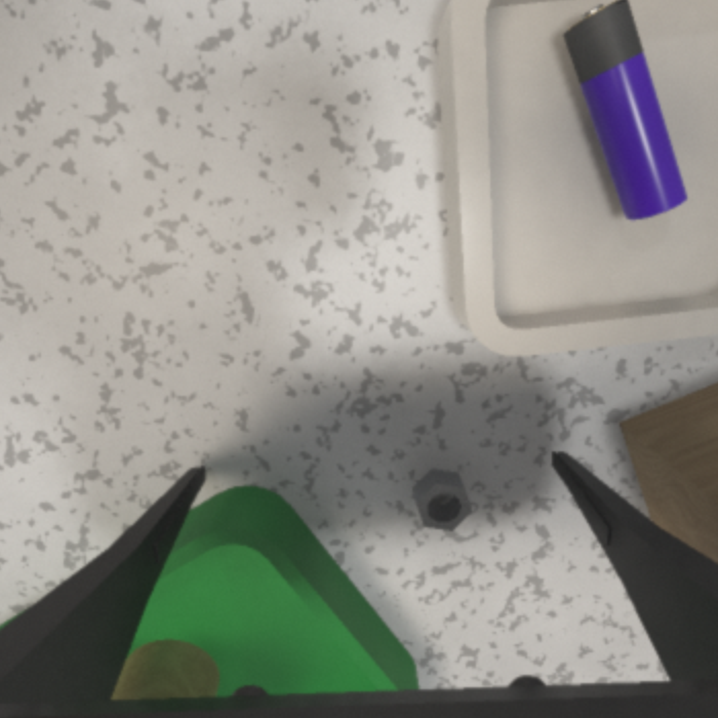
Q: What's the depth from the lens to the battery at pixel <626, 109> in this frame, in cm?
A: approximately 10.1 centimeters
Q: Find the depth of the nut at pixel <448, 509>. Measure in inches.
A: approximately 6.0 inches
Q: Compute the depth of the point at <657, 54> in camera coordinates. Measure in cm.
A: approximately 10.9 centimeters
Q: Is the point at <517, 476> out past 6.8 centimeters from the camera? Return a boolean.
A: true
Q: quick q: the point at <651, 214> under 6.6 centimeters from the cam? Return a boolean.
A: false
